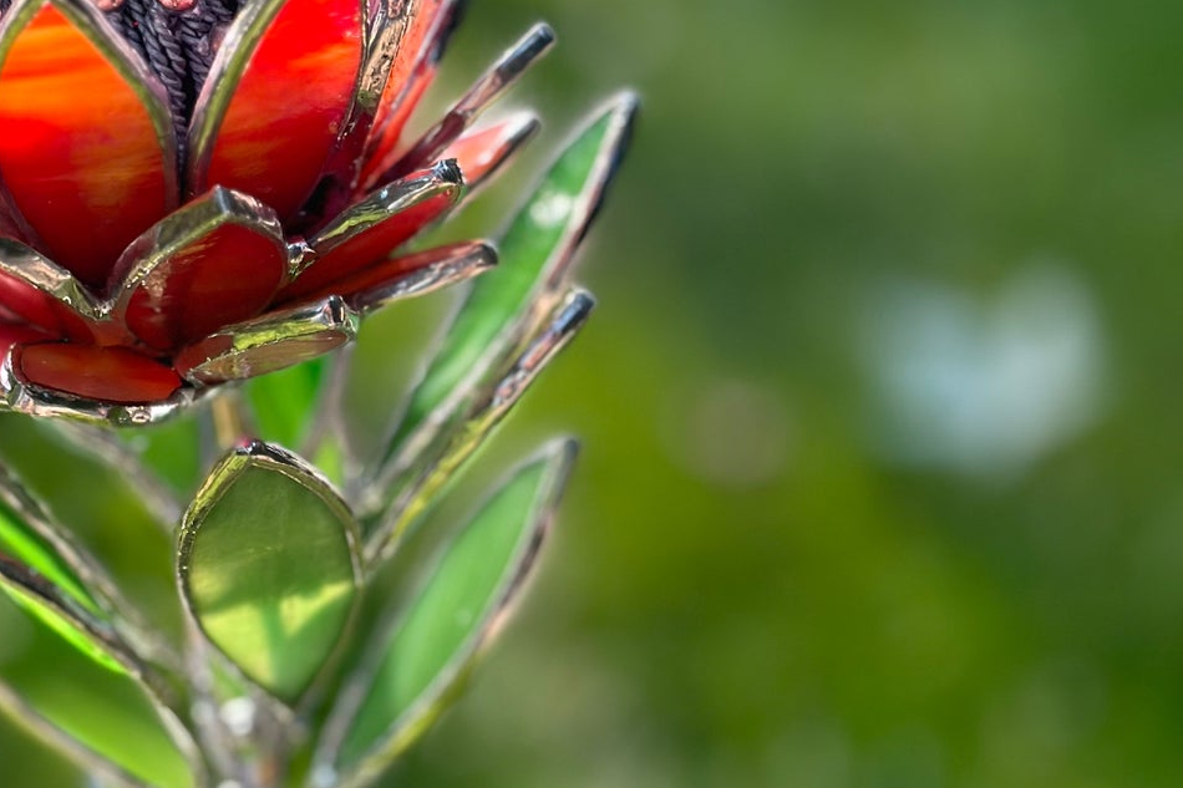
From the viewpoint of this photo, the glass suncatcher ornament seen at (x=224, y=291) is 17.5 inches away.
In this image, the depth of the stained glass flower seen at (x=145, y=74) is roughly 16.9 inches.
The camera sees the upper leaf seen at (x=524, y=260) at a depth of 19.6 inches.
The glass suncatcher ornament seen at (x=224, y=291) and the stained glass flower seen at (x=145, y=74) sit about 1.3 inches from each other.
